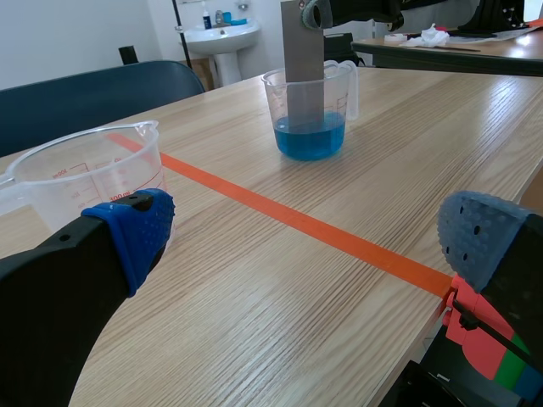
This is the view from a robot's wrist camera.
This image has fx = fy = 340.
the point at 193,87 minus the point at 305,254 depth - 0.47 metres
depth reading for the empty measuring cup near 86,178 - 0.18 metres
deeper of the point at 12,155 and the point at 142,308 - the point at 12,155
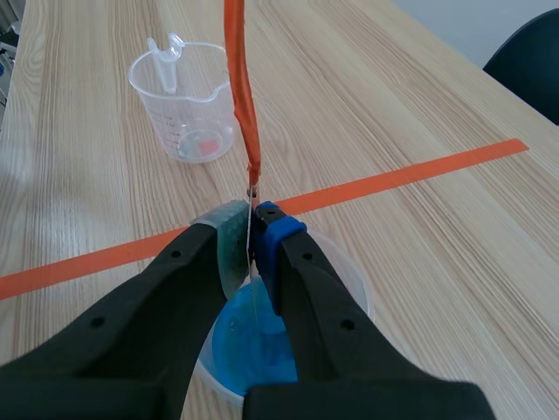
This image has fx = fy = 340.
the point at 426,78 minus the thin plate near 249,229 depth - 0.33 metres
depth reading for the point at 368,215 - 0.31 metres
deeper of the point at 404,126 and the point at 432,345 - the point at 404,126
